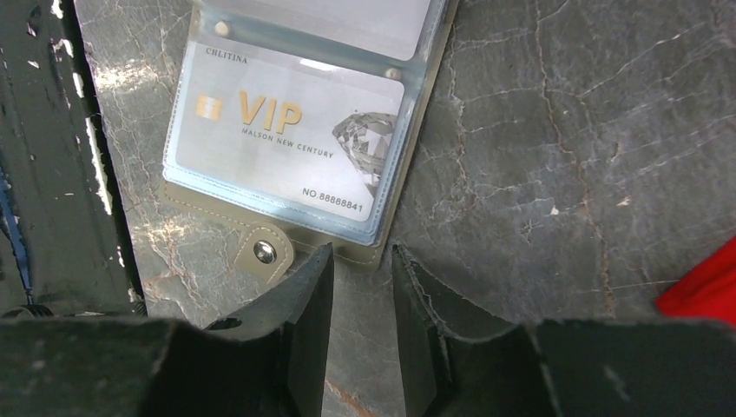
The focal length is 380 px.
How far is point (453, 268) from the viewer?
15.4cm

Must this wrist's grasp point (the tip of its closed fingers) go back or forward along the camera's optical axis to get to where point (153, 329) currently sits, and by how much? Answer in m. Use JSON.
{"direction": "back", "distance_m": 0.116}

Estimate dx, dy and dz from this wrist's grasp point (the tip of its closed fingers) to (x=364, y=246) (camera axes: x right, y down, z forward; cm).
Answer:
(0.1, -0.2, 0.4)

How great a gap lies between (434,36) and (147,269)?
6.63 inches

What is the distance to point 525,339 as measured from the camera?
3.6cm

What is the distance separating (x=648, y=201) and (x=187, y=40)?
18.7 cm

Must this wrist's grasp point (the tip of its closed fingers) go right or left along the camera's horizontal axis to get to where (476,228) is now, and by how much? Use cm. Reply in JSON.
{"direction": "right", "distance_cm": 4.5}

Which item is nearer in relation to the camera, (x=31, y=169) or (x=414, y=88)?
(x=414, y=88)

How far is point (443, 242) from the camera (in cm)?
15.3

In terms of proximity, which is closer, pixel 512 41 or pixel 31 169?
pixel 512 41

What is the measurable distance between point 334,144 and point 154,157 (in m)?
0.09

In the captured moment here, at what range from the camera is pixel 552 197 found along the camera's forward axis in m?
0.14

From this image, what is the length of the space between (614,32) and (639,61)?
13 mm

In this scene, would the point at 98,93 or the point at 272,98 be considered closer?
the point at 272,98

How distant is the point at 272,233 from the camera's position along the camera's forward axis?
14.9 centimetres

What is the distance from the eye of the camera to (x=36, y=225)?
19.1cm

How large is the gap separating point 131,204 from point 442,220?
0.15 m

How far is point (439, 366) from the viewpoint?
0.06 metres

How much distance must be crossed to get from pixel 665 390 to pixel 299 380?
0.07m

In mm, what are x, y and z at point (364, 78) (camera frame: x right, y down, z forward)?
(0, -48, 137)

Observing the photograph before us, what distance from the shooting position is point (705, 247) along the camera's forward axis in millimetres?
135

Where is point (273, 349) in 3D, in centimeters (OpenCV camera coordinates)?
(-1.4, 2.2, 5.8)

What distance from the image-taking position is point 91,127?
17.6 centimetres

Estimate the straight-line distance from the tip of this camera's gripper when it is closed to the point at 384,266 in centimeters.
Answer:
1.6

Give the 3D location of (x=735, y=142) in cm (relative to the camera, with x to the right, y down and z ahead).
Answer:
(12.6, -2.3, 12.8)
